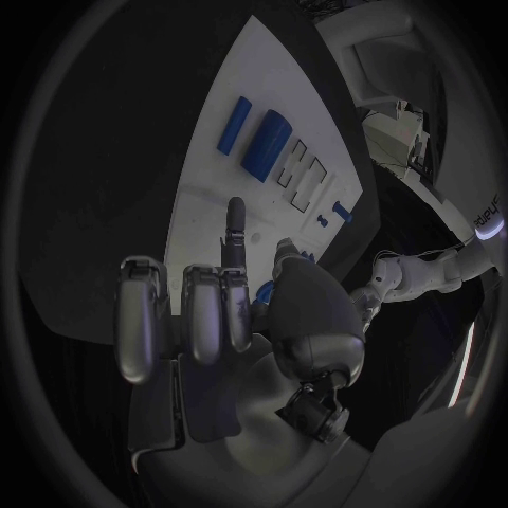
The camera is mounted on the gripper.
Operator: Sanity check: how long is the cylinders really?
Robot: About 61 mm.
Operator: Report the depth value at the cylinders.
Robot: About 133 mm.
